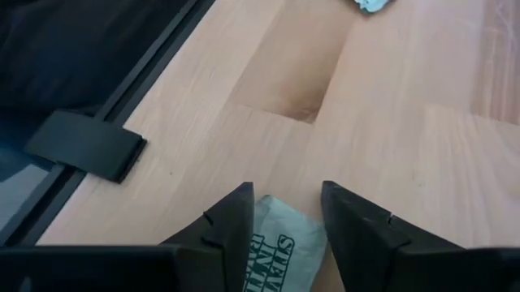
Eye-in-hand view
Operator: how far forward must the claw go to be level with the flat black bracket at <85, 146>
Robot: Around 1.4 cm to go.
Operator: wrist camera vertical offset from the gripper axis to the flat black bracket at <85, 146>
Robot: Moving 1.5 cm up aligns it.
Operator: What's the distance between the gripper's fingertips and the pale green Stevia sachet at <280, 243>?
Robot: Estimated at 2.2 cm.
